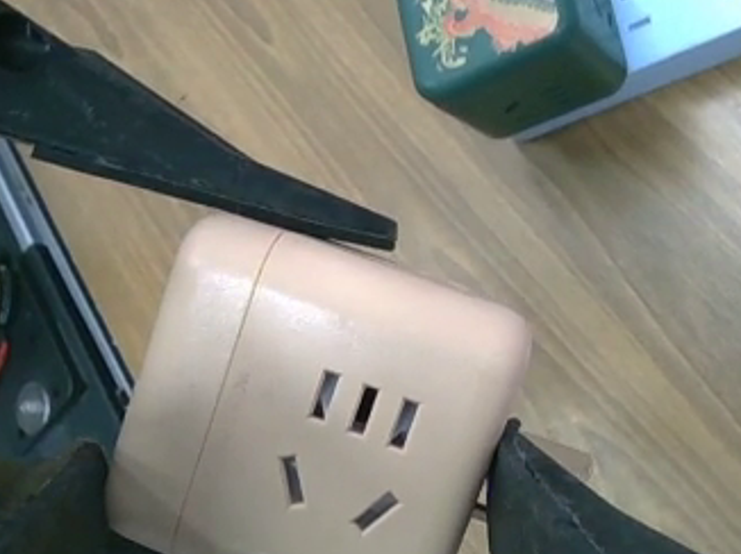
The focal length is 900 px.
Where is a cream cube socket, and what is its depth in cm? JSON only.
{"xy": [328, 391], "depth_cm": 14.1}
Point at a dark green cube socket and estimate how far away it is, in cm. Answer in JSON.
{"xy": [514, 44], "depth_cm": 27.4}
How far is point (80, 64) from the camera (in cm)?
13.7
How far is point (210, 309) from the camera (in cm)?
14.2
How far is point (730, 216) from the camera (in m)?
0.31
